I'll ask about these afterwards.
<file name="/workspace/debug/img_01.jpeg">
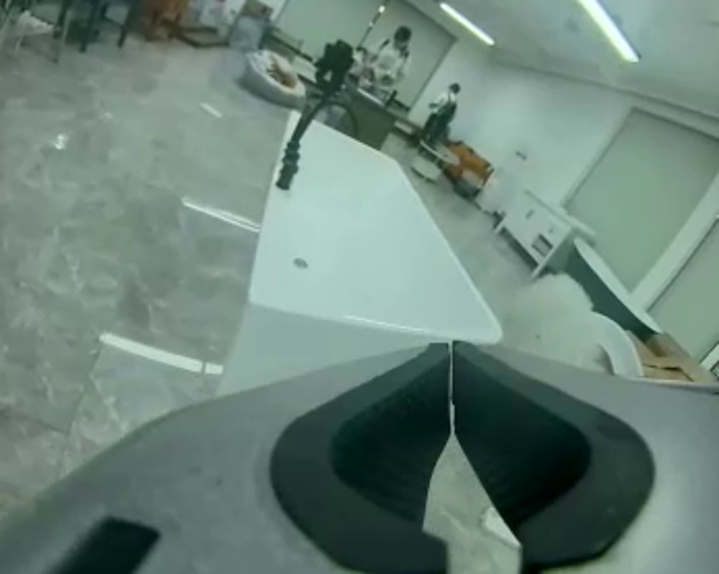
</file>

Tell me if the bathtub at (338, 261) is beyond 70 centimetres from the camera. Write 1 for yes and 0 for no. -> 1
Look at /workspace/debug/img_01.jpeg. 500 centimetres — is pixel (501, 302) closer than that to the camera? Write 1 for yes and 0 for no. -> 1
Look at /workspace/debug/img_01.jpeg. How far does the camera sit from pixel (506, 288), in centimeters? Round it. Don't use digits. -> two hundred seventy-seven centimetres
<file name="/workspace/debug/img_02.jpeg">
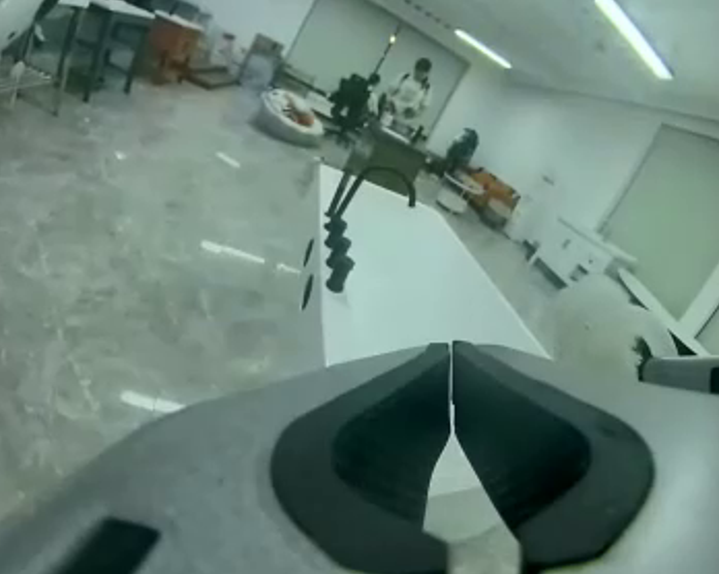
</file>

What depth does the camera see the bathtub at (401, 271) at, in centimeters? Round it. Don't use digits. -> one hundred three centimetres
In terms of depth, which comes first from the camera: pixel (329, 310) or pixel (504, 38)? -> pixel (329, 310)
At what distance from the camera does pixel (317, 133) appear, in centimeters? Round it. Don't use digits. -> three hundred fifty-seven centimetres
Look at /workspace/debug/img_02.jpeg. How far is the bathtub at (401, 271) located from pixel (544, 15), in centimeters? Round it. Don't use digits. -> three hundred eighty-one centimetres
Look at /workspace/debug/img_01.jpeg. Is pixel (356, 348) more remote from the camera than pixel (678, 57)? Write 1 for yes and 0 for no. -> 0
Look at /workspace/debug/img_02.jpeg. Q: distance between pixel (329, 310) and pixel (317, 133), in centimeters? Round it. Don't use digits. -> three hundred forty-four centimetres
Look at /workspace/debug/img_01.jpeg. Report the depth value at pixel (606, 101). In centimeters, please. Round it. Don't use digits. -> two hundred ninety-five centimetres
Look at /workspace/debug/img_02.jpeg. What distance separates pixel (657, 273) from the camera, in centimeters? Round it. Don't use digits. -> two hundred fifty-six centimetres
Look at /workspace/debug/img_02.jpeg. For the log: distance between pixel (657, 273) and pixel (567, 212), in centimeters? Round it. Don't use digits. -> one hundred fifty-eight centimetres
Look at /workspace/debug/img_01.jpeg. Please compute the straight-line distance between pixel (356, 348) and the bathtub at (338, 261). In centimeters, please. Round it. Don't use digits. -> ninety-two centimetres
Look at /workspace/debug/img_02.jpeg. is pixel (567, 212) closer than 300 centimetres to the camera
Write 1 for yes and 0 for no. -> 0
